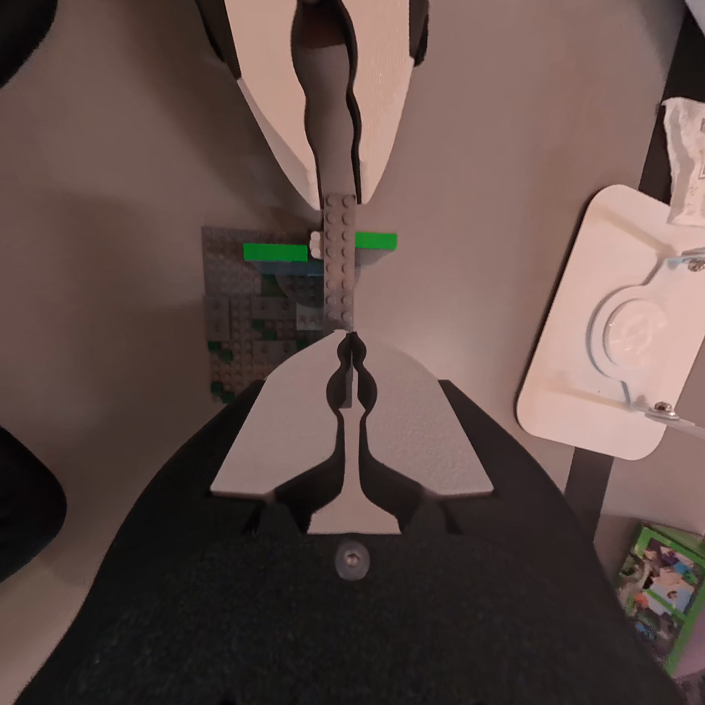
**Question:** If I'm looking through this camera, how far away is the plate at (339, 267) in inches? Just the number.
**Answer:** 5.9

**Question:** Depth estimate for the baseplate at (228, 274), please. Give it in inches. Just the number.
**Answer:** 8.5

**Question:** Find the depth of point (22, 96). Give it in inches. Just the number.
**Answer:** 7.3

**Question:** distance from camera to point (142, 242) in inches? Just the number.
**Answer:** 8.2

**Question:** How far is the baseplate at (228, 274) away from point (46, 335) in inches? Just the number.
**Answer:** 5.2

